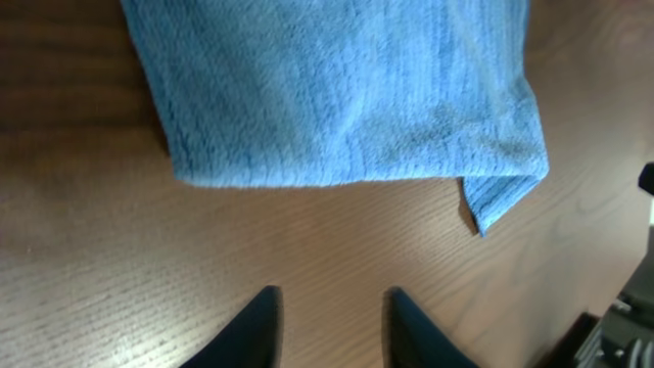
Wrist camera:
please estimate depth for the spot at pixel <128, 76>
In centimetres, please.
Around 12.7 cm.
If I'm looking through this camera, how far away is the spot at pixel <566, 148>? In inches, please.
Around 15.3 in.
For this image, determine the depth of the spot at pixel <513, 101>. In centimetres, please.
Around 27.0 cm.
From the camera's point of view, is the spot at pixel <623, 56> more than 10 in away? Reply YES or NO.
YES.
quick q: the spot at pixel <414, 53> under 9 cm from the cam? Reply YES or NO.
NO.
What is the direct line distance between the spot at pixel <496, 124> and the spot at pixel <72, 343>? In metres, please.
Around 0.277 m.
